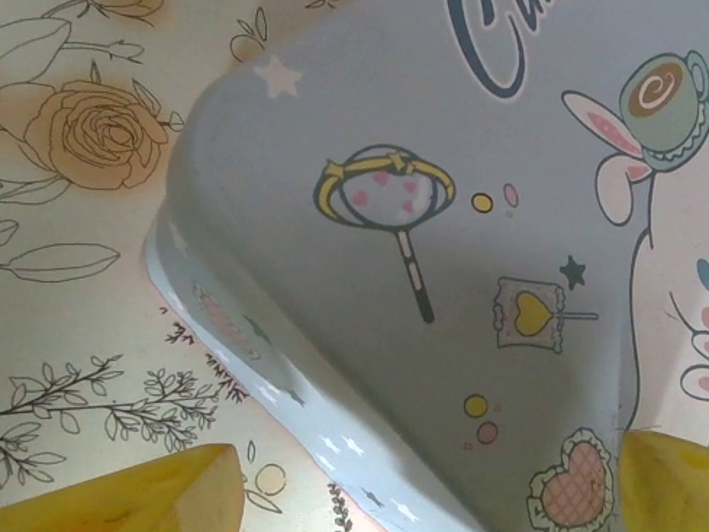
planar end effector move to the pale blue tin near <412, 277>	0.2 cm to the left / 3.5 cm up
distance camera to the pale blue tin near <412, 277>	8.0 cm
